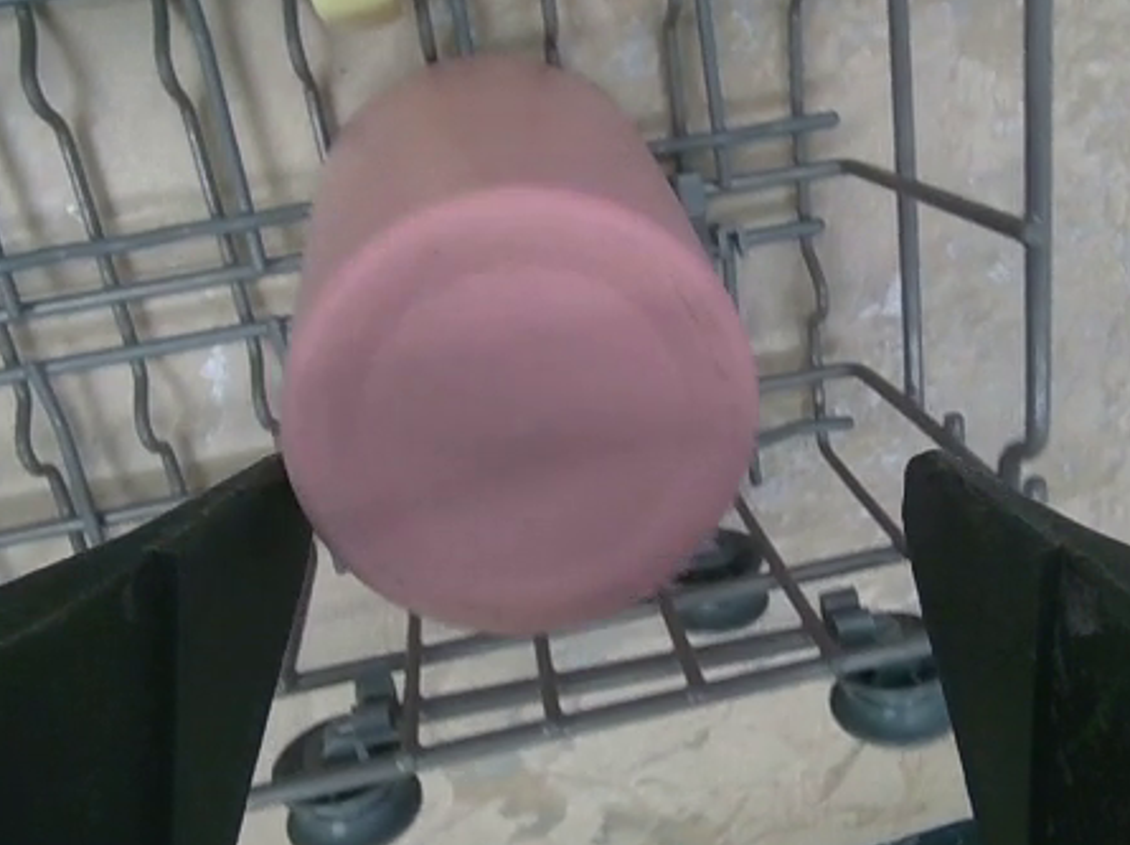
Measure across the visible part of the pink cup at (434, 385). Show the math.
True size ~ 5.7 cm
Edge pixels: (286, 462), (699, 249)
Apparent size = sqrt((699 - 286)**2 + (462 - 249)**2) = 465 px
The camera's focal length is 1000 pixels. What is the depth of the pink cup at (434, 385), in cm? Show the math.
Distance from the camera = focal length * true size / apparent size = 1000 * 5.7 / 465 = 12.3 cm
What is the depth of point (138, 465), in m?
0.262
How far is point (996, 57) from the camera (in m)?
0.263
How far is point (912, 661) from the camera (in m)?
0.210
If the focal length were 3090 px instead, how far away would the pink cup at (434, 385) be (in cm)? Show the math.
Distance from the camera = focal length * true size / apparent size = 3090 * 5.7 / 465 = 37.9 cm
